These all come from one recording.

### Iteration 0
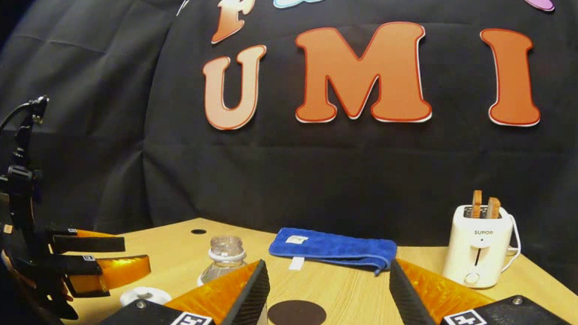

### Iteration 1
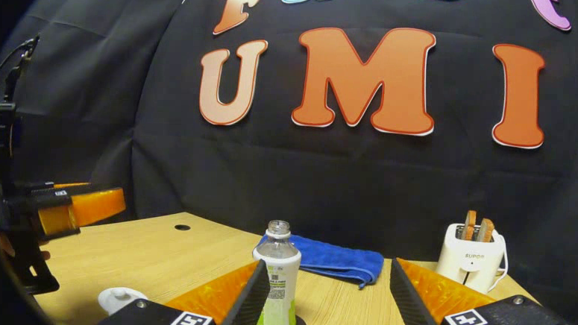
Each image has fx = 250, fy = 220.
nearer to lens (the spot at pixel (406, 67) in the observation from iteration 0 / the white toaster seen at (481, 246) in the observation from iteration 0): the white toaster seen at (481, 246) in the observation from iteration 0
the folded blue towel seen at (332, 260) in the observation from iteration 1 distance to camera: 48.0 cm
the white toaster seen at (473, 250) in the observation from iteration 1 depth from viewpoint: 25.8 cm
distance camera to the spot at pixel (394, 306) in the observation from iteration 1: 32.3 cm
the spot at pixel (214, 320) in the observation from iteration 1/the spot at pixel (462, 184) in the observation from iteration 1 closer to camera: the spot at pixel (214, 320) in the observation from iteration 1
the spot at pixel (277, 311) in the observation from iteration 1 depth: 24.6 cm
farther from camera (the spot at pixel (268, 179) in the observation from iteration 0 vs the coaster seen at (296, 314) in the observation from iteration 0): the spot at pixel (268, 179) in the observation from iteration 0
